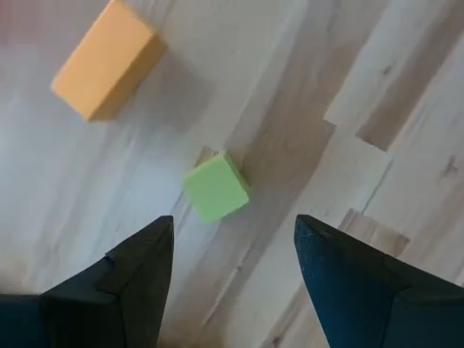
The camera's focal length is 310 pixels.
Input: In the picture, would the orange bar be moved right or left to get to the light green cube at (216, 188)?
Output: right
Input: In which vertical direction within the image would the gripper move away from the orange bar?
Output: down
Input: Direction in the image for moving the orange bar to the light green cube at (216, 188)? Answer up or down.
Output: down
